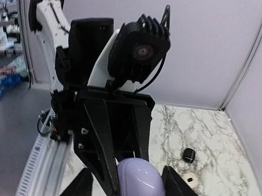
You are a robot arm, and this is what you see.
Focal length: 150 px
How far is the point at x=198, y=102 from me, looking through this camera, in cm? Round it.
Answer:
Approx. 77 cm.
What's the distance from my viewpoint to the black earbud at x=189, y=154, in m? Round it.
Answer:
Approx. 0.47 m.
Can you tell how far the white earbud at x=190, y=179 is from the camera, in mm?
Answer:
Approx. 403 mm.
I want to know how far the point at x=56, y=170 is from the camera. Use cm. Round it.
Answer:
Approx. 38 cm.
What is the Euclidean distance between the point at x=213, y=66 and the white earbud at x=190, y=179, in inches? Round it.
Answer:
Approx. 20 in.
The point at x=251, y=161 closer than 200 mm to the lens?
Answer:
No.
